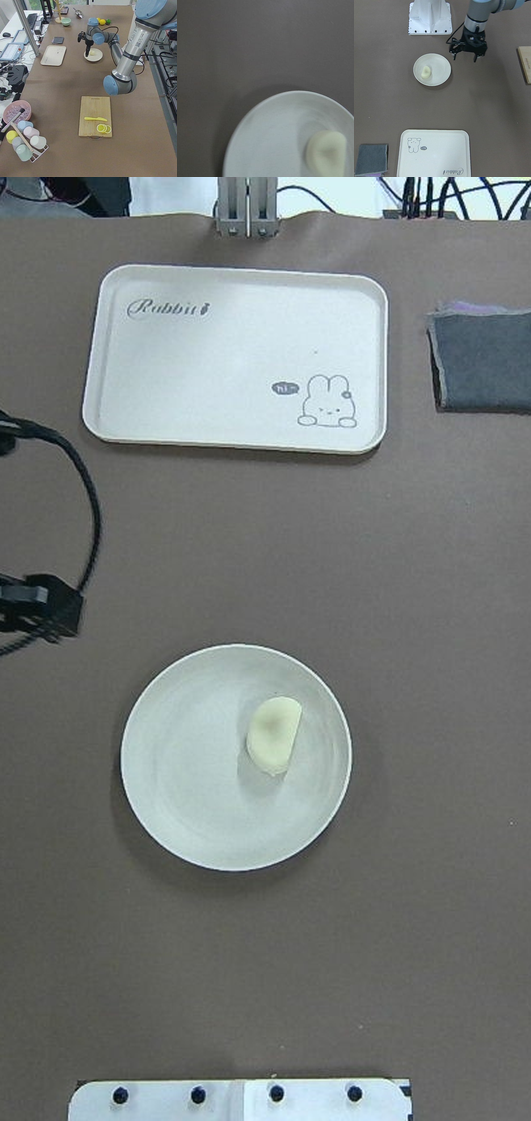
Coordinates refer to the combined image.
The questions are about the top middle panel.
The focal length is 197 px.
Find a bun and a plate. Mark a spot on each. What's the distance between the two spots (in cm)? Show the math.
Bun: pixel (328, 153), depth ≈ 26.0 cm
Plate: pixel (260, 117), depth ≈ 25.4 cm
Offset across the image ≈ 10.1 cm
Depth offset = 26.0 - 25.4 = 0.6 cm
Total distance = sqrt(offset across the image^2 + depth offset^2) = sqrt(10.1^2 + 0.6^2) = 10.1 cm
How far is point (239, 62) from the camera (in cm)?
27.4
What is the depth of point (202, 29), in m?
0.27
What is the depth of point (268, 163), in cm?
24.9
